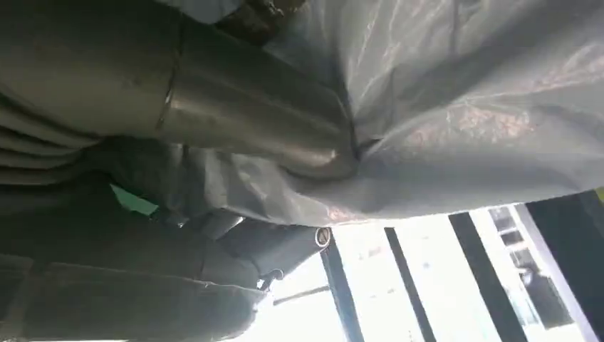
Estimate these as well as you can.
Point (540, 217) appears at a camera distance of 13.8 in.
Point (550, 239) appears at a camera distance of 13.6 in.
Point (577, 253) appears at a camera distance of 13.2 in.
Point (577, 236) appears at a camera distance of 13.3 in.
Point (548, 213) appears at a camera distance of 13.8 in.
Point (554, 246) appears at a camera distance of 13.5 in.
